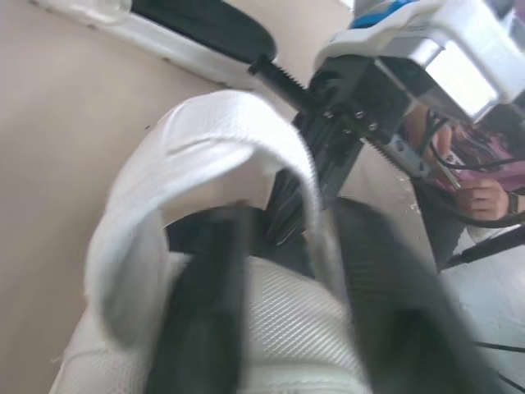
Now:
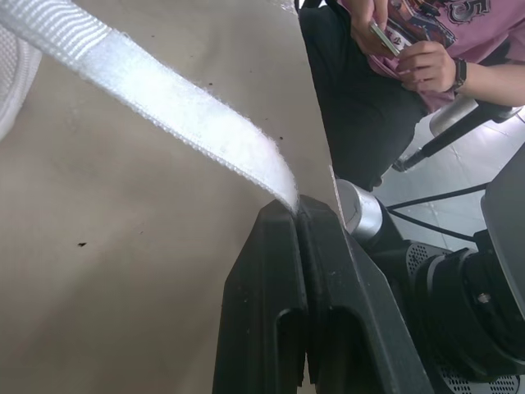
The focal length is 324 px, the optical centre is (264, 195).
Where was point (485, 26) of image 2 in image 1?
out of view
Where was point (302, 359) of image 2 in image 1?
on the gripper
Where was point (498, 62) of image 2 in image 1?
out of view
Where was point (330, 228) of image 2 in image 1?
on the gripper
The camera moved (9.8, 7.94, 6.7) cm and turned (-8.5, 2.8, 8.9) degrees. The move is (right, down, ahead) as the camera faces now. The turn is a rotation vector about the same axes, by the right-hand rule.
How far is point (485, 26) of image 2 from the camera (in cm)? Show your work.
Match in image 1: out of view, so can't triangulate
Depth by eye ≈ 70.1 cm
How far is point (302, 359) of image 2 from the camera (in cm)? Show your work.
Match in image 1: it moves with the camera, so can't triangulate
Depth by eye ≈ 6.2 cm
